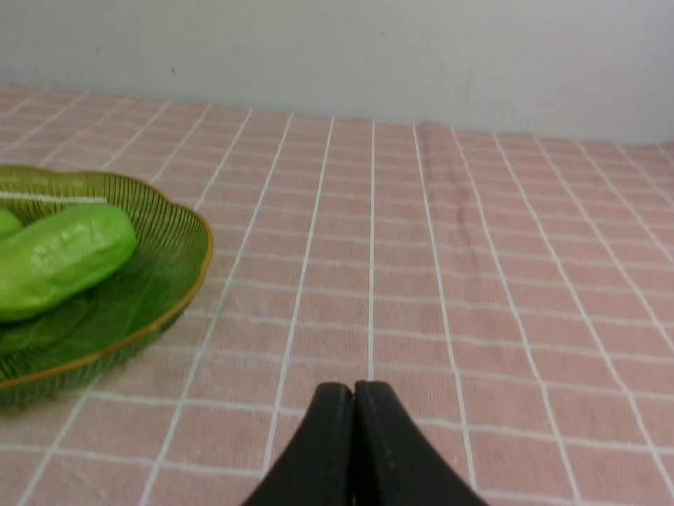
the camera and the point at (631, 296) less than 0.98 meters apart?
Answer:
Yes
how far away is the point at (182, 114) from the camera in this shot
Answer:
0.655 meters
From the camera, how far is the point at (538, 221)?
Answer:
0.514 meters
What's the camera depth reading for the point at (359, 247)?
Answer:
0.458 meters
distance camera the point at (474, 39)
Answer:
0.696 meters
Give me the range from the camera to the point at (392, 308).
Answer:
0.401 meters
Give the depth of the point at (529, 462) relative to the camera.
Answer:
0.308 meters
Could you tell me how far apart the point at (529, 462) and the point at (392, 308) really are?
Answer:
0.129 meters
